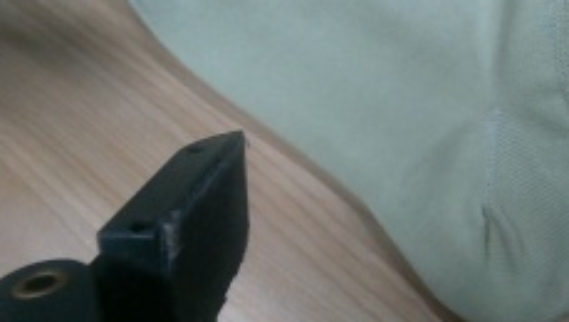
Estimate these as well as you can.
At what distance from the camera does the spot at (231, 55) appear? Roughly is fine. 0.18m
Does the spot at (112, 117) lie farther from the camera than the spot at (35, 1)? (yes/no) No
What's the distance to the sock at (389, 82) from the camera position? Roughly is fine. 0.16m
